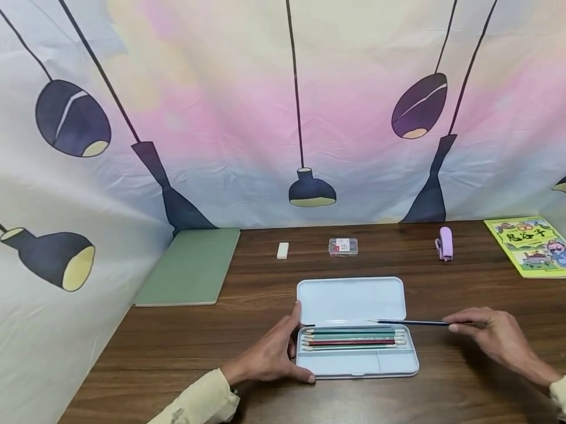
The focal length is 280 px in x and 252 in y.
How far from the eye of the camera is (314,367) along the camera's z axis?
1.478 ft

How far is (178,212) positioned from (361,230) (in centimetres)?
47.5

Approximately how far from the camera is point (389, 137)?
508mm

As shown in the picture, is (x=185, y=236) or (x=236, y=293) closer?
(x=236, y=293)

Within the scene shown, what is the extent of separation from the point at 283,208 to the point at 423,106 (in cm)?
39.5

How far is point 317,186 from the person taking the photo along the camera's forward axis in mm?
618

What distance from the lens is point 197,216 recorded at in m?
0.744

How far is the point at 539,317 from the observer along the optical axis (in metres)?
0.451

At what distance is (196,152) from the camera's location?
1.978 feet

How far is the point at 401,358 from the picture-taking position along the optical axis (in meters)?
0.440

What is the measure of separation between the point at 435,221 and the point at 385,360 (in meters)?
0.454

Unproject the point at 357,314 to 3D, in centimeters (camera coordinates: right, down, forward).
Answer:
(13.9, 21.1, 50.1)

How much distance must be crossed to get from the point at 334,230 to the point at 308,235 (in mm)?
74

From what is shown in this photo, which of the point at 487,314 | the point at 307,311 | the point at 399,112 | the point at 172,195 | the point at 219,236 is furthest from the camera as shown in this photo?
the point at 219,236

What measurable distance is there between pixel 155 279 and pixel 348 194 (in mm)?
493

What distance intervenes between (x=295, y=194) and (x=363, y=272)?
25.0cm

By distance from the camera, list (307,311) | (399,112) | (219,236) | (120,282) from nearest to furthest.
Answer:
(399,112) < (307,311) < (120,282) < (219,236)

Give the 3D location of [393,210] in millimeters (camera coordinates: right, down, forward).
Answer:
(287, -4, 693)

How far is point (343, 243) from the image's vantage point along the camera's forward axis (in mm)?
668

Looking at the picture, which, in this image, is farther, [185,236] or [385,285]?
[185,236]

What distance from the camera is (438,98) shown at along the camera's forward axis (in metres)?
0.459

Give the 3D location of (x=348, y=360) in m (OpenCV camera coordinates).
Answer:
(0.109, 0.273, 0.449)

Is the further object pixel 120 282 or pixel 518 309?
pixel 120 282
